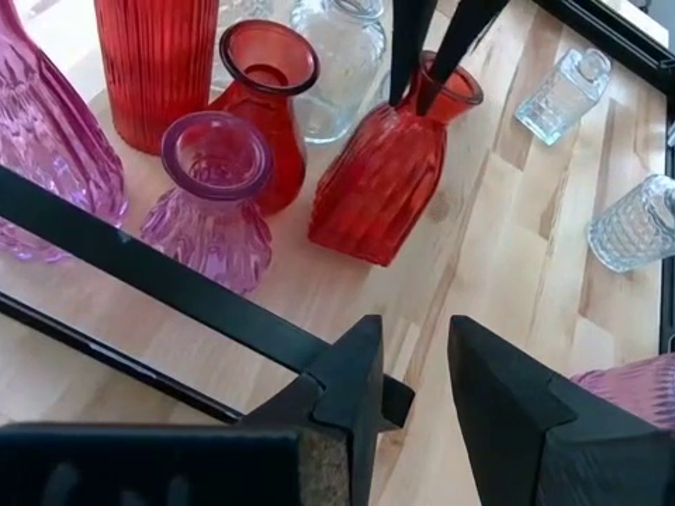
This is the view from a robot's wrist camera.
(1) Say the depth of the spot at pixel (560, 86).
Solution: I'd say 42.8 centimetres.
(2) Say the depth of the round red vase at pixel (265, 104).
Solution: I'd say 20.4 centimetres.
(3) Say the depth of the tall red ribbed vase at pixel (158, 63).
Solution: I'd say 22.0 centimetres.
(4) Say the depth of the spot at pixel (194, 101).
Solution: I'd say 25.1 centimetres.
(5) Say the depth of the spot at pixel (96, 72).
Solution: I'd say 34.5 centimetres.
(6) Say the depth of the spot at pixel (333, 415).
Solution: I'd say 6.1 centimetres.
